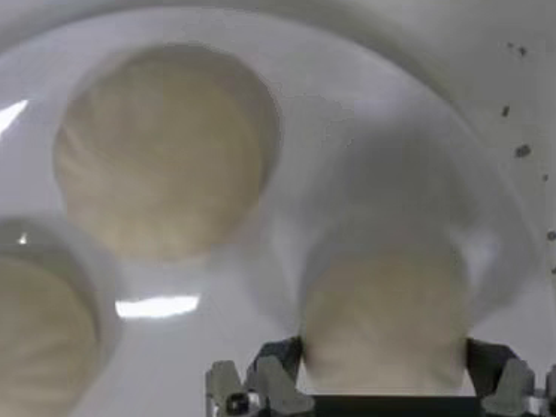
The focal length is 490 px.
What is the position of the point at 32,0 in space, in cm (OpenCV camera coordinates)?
(-10.6, -9.1, 24.0)

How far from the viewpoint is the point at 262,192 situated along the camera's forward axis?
0.765 feet

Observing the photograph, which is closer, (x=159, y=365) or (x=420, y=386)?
(x=420, y=386)

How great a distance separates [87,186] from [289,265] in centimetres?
9.3

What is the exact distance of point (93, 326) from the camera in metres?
0.234

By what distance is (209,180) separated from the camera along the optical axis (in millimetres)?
219

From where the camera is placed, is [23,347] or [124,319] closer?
[23,347]

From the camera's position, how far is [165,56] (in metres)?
0.218

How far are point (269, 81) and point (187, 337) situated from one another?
124mm

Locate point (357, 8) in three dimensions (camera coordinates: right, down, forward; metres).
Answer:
(0.039, -0.095, 0.234)

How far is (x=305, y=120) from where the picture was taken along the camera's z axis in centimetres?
22.5

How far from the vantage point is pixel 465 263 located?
22.7 cm

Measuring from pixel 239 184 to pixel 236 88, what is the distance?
41mm

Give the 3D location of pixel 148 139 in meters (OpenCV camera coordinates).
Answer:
(-0.052, -0.028, 0.214)

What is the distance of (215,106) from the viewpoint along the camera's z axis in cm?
22.0

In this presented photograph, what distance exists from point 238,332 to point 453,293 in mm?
105

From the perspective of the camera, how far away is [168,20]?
212mm

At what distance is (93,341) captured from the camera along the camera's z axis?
9.16 inches

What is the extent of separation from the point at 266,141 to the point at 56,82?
3.46 inches

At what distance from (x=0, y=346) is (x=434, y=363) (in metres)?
0.183

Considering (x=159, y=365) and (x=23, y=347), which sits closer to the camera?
(x=23, y=347)
